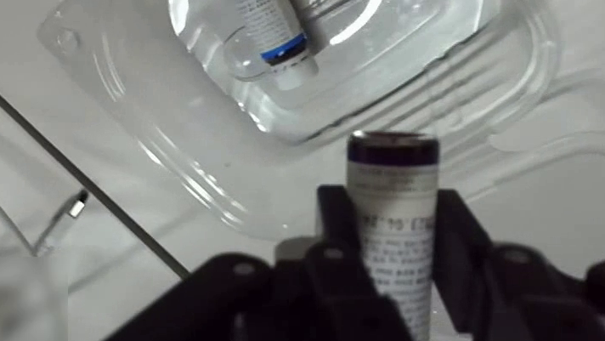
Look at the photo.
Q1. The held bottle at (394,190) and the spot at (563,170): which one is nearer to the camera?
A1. the held bottle at (394,190)

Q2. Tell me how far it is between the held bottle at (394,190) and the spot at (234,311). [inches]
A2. approx. 2.3 in

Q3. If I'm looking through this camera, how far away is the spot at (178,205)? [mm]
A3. approx. 404 mm

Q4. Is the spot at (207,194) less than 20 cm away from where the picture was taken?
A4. no

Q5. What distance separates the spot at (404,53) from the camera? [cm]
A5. approx. 31.8 cm

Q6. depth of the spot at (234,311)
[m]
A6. approx. 0.108 m

